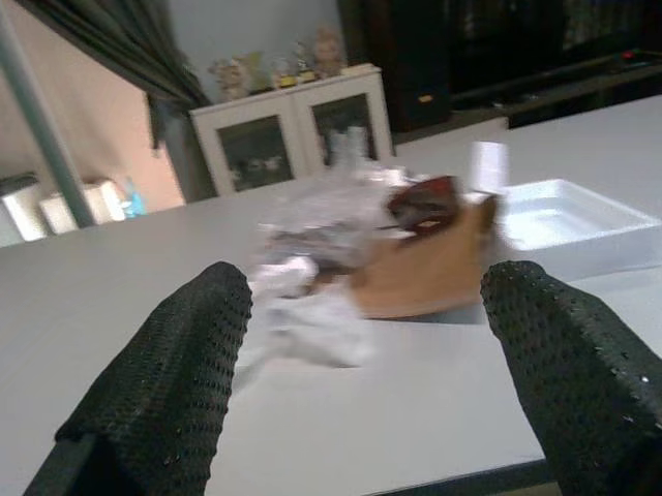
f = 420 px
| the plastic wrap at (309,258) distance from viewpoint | 354 mm. |
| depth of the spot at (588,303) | 73 mm. |
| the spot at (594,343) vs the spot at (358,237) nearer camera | The spot at (594,343). |
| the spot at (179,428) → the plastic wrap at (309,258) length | 291 mm. |
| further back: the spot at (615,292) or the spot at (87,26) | The spot at (87,26). |
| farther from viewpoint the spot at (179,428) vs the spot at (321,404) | The spot at (321,404). |
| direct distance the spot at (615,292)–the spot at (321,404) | 199 mm. |
